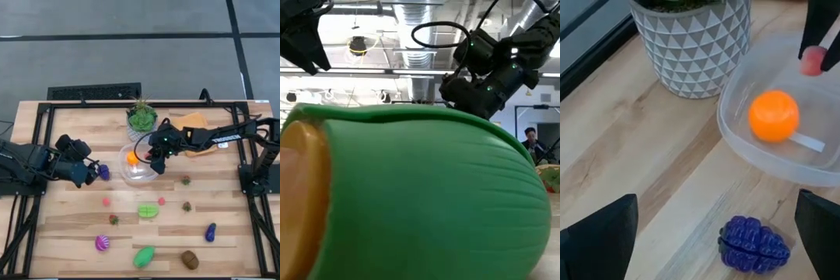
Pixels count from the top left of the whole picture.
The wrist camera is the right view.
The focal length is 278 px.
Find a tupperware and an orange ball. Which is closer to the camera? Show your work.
Tupperware: pixel (814, 111), depth: about 32.8 cm
Orange ball: pixel (773, 115), depth: about 28.1 cm
Compare the depths: 28.1 < 32.8
Closer to the camera: orange ball
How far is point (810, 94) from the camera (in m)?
0.339
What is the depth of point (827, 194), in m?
0.287
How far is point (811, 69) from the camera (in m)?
0.277
